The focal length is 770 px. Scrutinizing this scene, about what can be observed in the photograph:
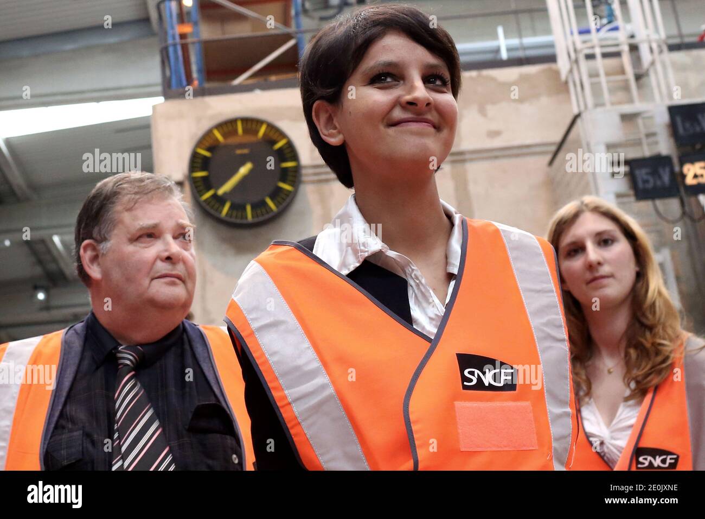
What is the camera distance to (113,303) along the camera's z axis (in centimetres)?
136

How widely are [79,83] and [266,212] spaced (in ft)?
6.59

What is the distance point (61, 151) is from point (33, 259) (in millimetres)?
1434

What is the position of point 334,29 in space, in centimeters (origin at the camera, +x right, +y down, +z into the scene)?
(-2, -30, 103)

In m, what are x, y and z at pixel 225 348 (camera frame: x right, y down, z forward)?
(-0.23, 0.16, 1.40)

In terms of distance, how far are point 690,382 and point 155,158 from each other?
157 inches

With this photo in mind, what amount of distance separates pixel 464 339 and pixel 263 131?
399 centimetres

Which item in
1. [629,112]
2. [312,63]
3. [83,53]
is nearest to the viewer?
[312,63]

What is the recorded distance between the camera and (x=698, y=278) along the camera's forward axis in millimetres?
3979

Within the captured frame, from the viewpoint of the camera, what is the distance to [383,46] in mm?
961

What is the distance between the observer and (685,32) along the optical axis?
483cm

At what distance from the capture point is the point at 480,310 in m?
0.88

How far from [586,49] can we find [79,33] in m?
3.00

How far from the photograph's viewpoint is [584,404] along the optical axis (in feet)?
4.72

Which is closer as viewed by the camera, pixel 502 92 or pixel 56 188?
pixel 502 92

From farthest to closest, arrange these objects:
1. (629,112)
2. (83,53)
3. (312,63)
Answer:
(83,53) → (629,112) → (312,63)

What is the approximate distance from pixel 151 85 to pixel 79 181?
93 centimetres

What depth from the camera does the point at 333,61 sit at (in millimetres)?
1002

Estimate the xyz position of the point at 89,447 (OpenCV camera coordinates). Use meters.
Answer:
(-0.40, 0.29, 1.19)

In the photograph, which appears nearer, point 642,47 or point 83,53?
point 642,47

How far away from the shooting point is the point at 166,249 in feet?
4.36

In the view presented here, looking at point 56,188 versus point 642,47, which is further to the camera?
point 56,188

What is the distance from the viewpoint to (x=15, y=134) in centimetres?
563
